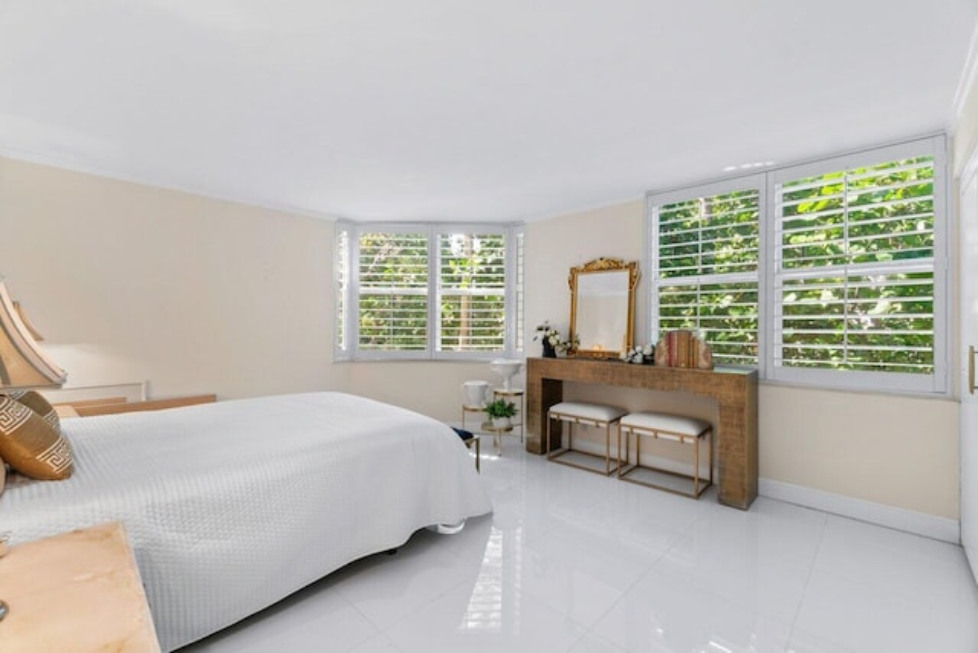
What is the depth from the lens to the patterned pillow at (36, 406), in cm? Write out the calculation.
Edge pixels: (6, 394), (59, 429)
Physical span across the view ≈ 27.8 cm
Apparent span = √((59 - 6)² + (429 - 394)²) = 64 px
Focal length ≈ 450 px
Distance from the camera = focal length × physical span / apparent span = 450 × 27.8 / 64 = 195.5 cm
